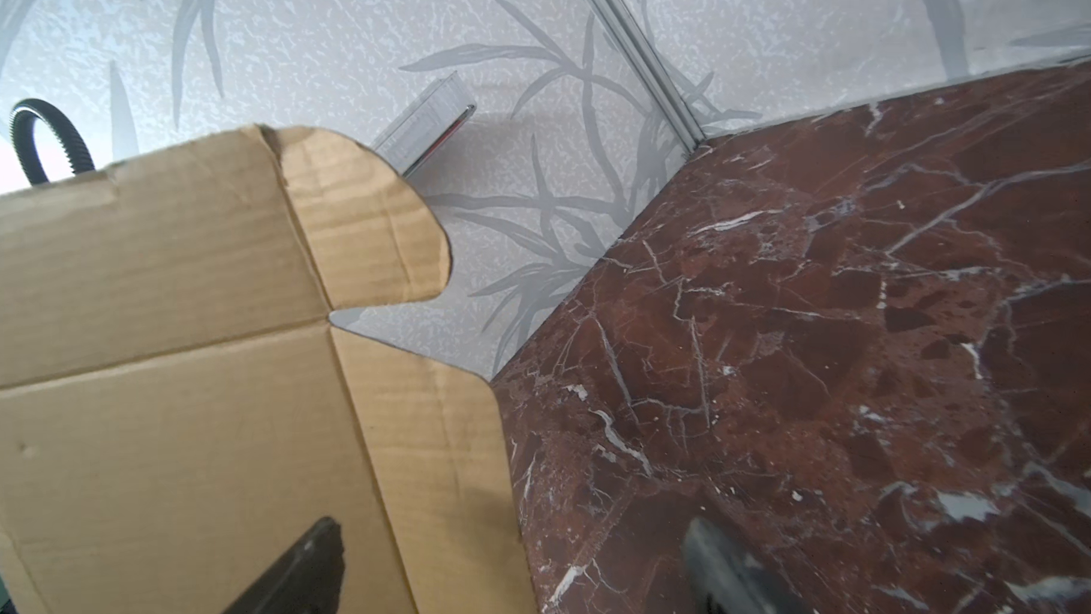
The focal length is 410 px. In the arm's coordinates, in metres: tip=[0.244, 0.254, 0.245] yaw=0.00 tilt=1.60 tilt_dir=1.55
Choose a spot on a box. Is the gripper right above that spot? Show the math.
Box: at (168, 415)
Going straight down, the gripper lands: below the picture
Offset right in the picture ≈ -0.083 m
Offset up in the picture ≈ 0.043 m
Picture right, in the arm's axes = (cos(yaw), sin(yaw)) = (cos(0.00), sin(0.00)) = (1.000, 0.000)
Picture up, in the arm's axes = (-sin(yaw), cos(yaw)) = (0.000, 1.000)
Move = offset right × picture right + offset up × picture up = -0.083 × (1.000, 0.000) + 0.043 × (0.000, 1.000) = (-0.083, 0.043) m
Goal = tip + move = (0.244, 0.254) + (-0.083, 0.043) = (0.161, 0.297) m
Length of the move = √((-0.083)² + 0.043²) = 0.093 m
Lined up (within 0.02 m)? 0.093 ≥ 0.02, so no
